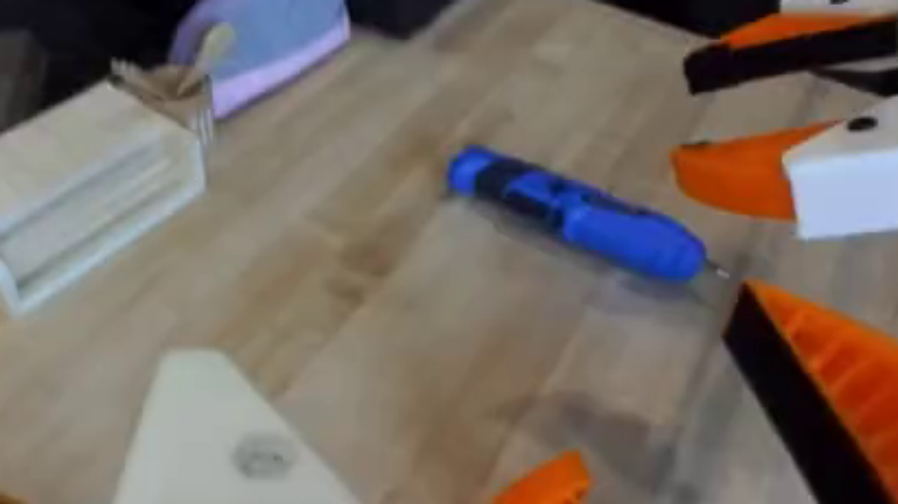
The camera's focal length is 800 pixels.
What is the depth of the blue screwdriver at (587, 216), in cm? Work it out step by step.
Physical span ≈ 4.5 cm
Endpoints: (576, 246), (598, 191)
Span in pixels = √((598 - 576)² + (246 - 191)²) = 59 px
Distance = focal length · physical span / span in pixels = 800 · 4.5 / 59 = 61.0 cm
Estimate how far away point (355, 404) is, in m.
0.517
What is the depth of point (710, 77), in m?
0.402
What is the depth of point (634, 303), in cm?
59.5
